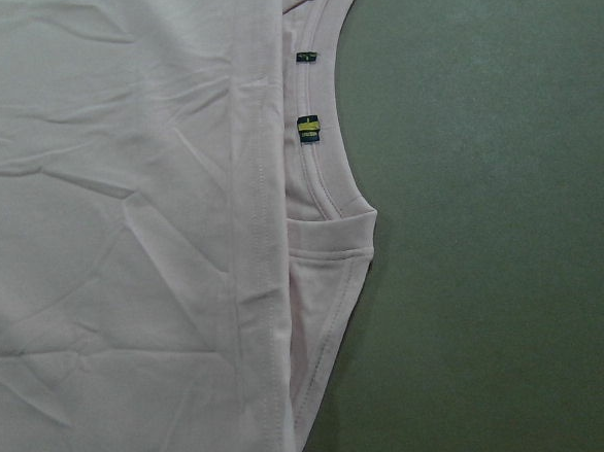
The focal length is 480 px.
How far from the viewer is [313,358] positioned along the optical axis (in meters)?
0.228

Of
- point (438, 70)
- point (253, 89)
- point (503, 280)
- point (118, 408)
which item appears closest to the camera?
point (503, 280)

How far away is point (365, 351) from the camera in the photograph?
225 mm

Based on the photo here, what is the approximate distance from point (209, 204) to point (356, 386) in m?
0.125

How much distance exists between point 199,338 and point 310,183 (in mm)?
99

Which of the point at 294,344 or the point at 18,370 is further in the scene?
the point at 18,370

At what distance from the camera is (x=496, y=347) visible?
0.697 feet

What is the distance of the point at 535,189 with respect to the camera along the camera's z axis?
231 mm

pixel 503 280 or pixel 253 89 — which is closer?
pixel 503 280

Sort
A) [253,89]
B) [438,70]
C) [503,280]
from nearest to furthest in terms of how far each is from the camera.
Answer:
1. [503,280]
2. [438,70]
3. [253,89]

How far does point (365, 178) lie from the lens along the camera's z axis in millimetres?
253

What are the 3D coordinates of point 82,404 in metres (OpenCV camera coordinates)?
(-0.112, 0.091, 0.246)

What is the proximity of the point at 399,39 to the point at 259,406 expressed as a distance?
0.215 m

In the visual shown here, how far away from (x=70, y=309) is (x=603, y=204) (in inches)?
11.01

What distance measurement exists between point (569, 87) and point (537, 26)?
42 mm

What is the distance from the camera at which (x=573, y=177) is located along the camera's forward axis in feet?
0.752

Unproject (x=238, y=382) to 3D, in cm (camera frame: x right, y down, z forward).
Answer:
(-3.1, 7.6, 23.1)

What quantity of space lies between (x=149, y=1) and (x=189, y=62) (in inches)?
2.66

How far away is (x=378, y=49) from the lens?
278mm

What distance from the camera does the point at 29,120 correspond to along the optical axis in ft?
1.053

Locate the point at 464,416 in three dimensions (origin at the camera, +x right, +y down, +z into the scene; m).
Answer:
(0.070, 0.083, 0.207)

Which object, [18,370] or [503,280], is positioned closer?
[503,280]

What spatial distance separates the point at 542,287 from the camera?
8.50 inches
